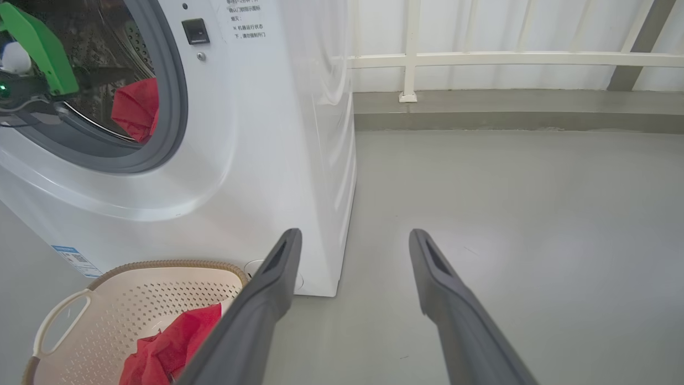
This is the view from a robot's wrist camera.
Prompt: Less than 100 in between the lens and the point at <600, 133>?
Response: Yes

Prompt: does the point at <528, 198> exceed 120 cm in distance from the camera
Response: No

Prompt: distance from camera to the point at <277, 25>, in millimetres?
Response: About 255 mm

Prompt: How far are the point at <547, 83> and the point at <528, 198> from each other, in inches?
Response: About 29.7 in

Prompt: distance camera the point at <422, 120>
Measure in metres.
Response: About 1.096 m

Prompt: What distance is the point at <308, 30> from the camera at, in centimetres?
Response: About 32.1 cm

